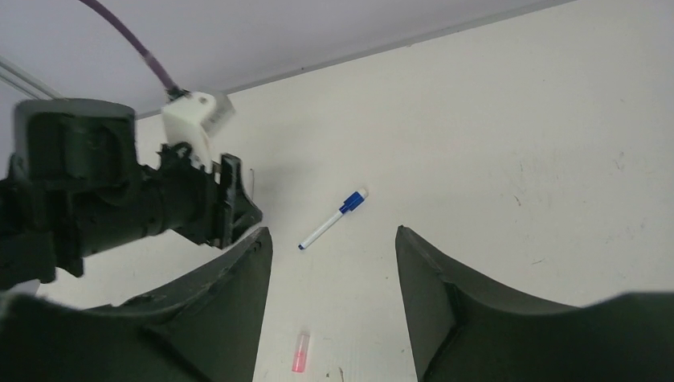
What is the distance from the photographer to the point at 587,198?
35.4cm

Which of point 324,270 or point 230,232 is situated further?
point 324,270

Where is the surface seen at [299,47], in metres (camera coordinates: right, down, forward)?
(-0.064, -0.244, 0.592)

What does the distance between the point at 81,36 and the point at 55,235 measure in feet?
1.718

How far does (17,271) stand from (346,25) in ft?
1.651

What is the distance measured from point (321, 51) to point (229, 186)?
354 millimetres

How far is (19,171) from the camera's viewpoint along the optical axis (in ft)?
0.745

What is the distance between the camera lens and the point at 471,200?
15.71 inches

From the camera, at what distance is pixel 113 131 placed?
24.9 cm

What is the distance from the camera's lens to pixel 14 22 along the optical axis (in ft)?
1.926

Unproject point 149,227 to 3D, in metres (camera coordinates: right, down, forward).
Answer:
(-0.166, 0.033, 0.305)

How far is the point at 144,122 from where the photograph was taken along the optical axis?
0.760m

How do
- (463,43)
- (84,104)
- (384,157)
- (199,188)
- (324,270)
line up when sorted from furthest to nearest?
(463,43)
(384,157)
(324,270)
(199,188)
(84,104)

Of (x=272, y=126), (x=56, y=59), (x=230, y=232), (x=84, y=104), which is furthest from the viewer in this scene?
(x=56, y=59)

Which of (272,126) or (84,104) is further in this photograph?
(272,126)

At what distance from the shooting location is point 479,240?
37.5 centimetres

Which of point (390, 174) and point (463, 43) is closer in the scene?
point (390, 174)

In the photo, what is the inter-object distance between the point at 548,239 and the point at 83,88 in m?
0.873

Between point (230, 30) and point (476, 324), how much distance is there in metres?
0.617

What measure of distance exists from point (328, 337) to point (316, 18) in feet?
1.510

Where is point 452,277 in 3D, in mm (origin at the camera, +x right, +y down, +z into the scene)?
(30, 22, 90)

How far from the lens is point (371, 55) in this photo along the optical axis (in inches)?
22.79

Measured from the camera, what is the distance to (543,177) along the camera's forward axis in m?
0.380
